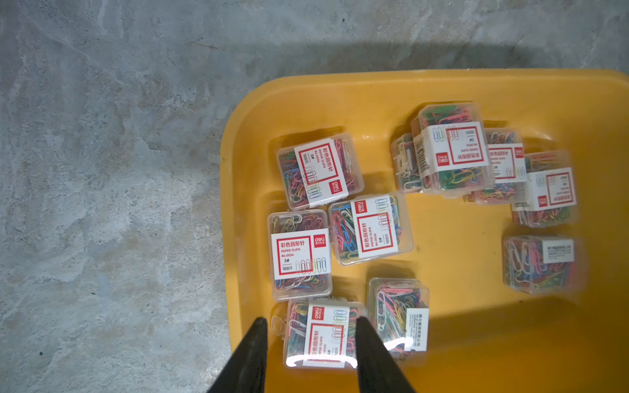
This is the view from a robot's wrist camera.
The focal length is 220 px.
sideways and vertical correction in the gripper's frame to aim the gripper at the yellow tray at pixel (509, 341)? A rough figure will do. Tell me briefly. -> The gripper should go 21 centimeters right and 14 centimeters down.
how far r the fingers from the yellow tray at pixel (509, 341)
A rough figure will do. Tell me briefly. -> Looks like 26 centimeters.
